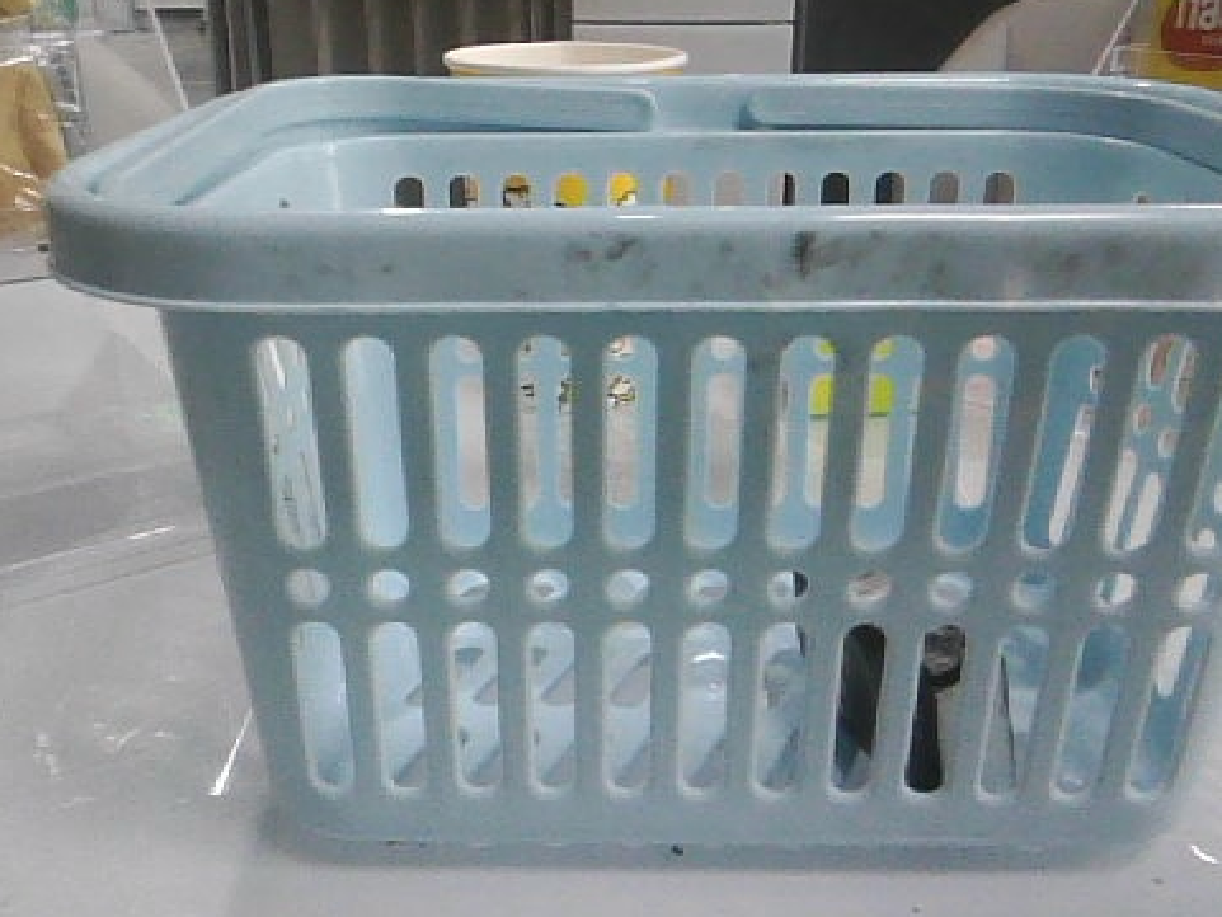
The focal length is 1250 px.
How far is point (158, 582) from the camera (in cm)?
48.9
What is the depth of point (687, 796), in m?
0.325
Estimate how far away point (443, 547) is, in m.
0.293
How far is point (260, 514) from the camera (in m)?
0.291
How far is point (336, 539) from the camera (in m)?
0.291
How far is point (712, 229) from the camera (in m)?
0.238
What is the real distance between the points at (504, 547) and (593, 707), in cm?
5.0
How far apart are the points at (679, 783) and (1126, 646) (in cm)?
11.6
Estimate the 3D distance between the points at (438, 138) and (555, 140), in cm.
4.2
